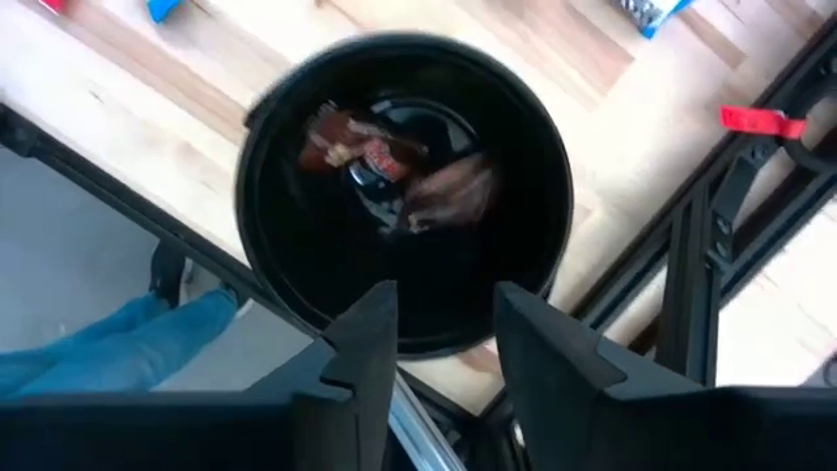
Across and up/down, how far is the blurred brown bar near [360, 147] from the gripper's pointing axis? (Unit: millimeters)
left: 39 mm / up: 21 mm
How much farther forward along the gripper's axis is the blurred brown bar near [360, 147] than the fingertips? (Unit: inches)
approximately 4.7 in
